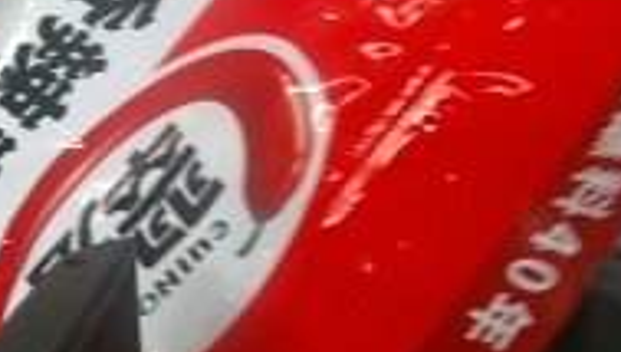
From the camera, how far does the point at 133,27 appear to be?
16.3 centimetres

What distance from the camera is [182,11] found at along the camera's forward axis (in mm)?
161

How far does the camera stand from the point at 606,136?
0.098 m

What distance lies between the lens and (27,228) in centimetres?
14.1

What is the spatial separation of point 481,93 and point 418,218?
2.3 cm

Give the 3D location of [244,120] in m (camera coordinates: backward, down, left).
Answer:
(-0.139, -0.011, 0.013)

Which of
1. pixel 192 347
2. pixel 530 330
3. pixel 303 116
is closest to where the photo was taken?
pixel 530 330

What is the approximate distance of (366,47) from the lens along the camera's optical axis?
136 millimetres

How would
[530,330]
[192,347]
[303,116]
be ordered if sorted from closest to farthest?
[530,330] → [192,347] → [303,116]

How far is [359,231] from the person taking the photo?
0.114m

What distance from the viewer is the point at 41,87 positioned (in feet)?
0.522

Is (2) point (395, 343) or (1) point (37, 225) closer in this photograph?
(2) point (395, 343)

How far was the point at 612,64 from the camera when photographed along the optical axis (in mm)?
105

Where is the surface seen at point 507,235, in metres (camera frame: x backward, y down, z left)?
(-0.098, 0.008, -0.027)

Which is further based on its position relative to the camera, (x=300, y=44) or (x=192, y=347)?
(x=300, y=44)

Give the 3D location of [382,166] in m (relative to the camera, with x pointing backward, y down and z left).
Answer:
(-0.119, -0.001, -0.012)

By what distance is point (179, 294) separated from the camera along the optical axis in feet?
0.409

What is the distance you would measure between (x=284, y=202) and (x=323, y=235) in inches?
0.45

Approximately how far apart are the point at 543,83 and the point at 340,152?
3.5cm

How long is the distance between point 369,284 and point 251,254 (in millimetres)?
25
